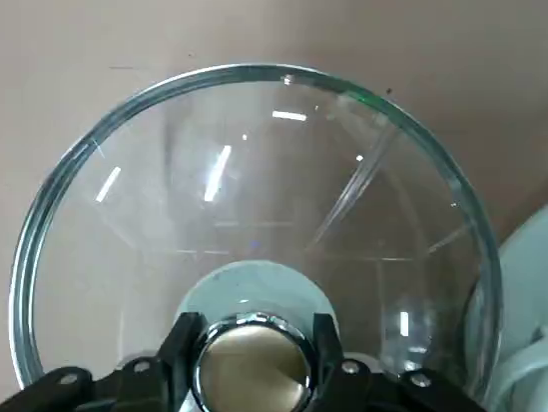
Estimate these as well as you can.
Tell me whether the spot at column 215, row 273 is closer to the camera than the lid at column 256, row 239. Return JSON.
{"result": true}
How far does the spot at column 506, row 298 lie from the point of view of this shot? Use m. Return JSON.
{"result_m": 0.248}
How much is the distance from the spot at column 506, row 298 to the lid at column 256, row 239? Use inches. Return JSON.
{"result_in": 6.6}
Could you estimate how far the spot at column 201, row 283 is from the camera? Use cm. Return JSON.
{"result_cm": 14.6}
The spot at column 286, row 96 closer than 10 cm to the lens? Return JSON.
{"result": false}
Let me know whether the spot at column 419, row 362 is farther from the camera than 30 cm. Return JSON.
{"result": false}
